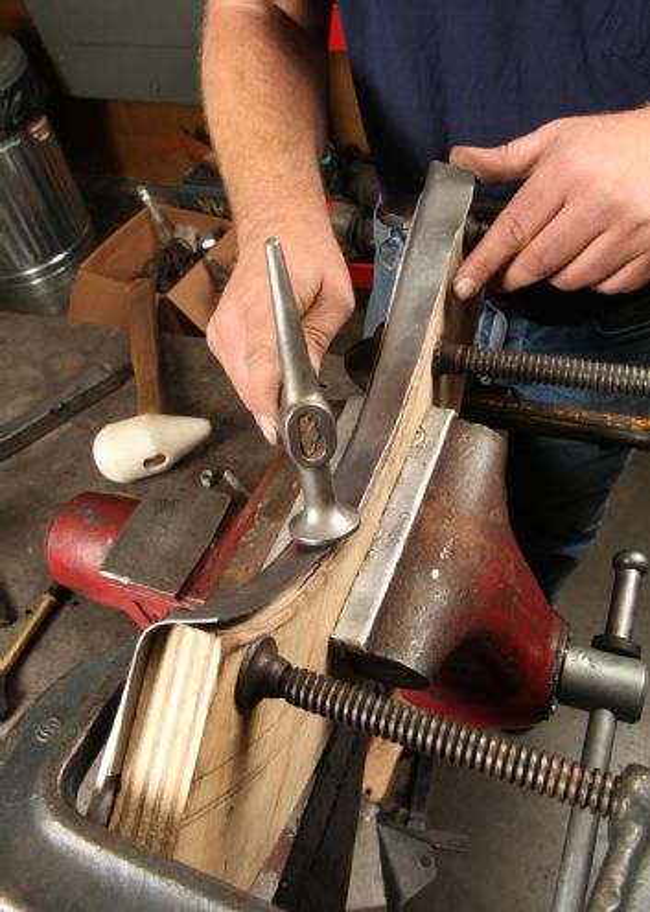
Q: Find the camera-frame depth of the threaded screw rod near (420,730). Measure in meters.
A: Around 0.369m.
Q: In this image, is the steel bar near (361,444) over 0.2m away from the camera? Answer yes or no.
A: Yes.
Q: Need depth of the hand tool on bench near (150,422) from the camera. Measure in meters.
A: Around 0.763m.
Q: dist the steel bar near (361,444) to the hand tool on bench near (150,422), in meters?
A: Around 0.360m.
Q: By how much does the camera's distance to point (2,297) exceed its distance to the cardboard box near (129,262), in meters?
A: Around 0.222m.
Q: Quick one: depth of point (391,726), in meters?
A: Around 0.368m.
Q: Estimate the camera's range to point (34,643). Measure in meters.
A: Around 0.738m.
